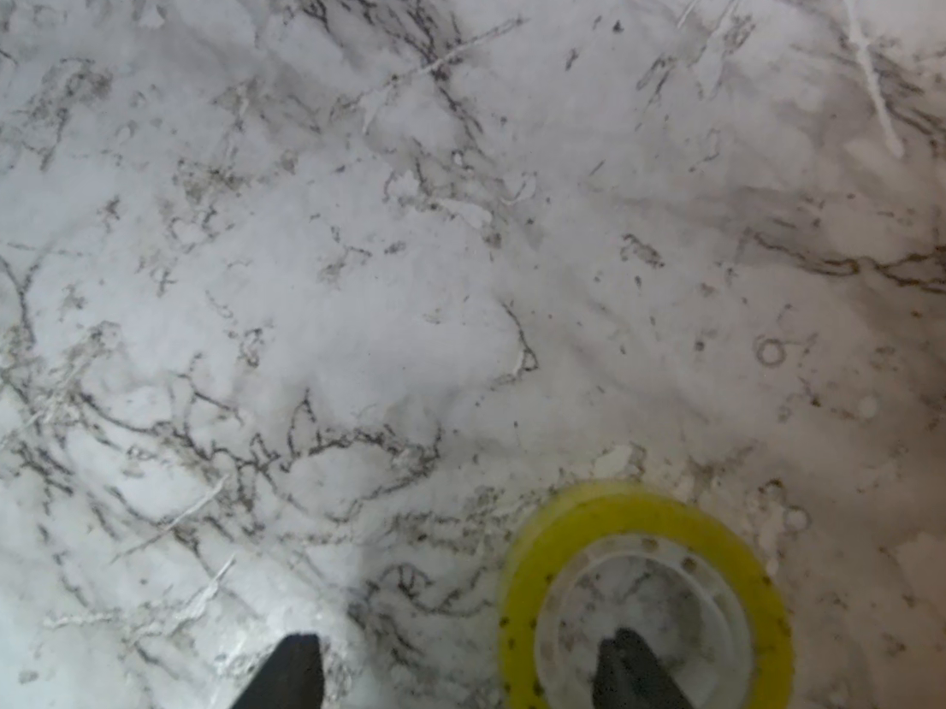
The tape roll at pixel 602,522 lies ahead of the gripper tips, along the gripper axis, by 0.016 metres.
Lining up the fingers on the tape roll at pixel 602,522 means moving them 0.024 metres to the right and 0.017 metres up.
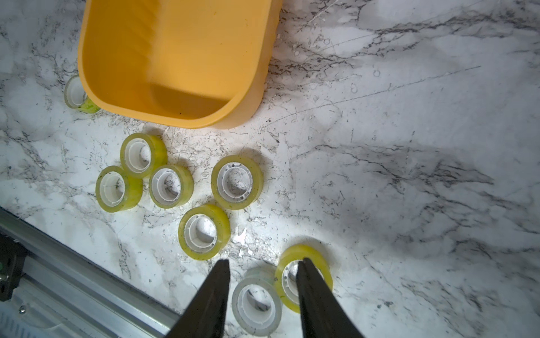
The roll at pixel 115,181 lies ahead of the gripper tips, along the gripper axis, by 0.130 metres.
